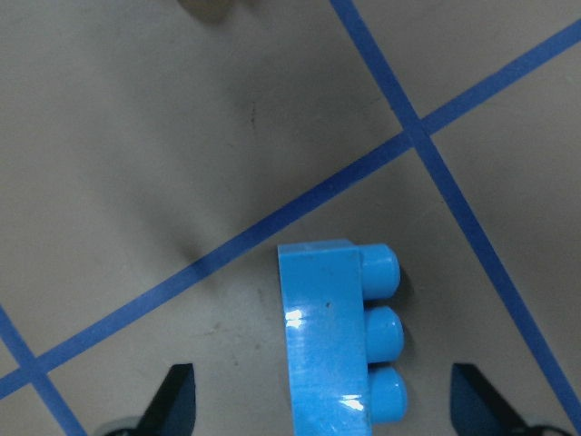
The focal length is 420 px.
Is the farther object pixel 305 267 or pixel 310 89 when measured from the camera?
pixel 310 89

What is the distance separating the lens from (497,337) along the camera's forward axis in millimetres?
228

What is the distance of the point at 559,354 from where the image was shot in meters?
0.230

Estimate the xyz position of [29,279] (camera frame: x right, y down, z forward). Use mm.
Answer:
(-138, 31, 220)

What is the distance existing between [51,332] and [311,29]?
0.208 m

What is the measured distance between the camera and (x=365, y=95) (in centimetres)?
21.7

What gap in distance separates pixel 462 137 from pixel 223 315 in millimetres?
157

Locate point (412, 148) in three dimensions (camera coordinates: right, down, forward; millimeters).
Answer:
(62, -37, 219)

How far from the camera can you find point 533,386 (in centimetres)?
23.1

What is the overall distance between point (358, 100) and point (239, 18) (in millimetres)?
73

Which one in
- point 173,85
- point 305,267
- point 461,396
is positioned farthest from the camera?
point 173,85

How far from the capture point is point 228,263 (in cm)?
22.2

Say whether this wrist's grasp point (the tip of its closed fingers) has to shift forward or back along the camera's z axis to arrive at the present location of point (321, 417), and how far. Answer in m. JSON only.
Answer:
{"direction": "forward", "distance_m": 0.037}

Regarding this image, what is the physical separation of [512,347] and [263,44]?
0.209 metres

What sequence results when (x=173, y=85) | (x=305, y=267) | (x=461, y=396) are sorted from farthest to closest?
(x=173, y=85), (x=305, y=267), (x=461, y=396)

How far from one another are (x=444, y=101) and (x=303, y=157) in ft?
0.257

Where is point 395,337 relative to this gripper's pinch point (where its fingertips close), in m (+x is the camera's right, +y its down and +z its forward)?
(0.037, -0.001, 0.042)

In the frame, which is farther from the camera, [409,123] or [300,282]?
[409,123]

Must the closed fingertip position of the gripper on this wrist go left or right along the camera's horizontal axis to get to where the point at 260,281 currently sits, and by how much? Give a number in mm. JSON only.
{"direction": "left", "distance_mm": 29}

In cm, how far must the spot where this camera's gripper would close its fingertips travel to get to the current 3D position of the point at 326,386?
4.2

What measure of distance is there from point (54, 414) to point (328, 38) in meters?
0.246

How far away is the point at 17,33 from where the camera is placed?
8.28 inches

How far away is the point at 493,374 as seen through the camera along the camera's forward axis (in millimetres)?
230

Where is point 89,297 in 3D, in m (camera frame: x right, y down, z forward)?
(-0.107, 0.041, 0.221)

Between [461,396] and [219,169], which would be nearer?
[461,396]

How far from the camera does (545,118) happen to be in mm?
220

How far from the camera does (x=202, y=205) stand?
21.9 cm
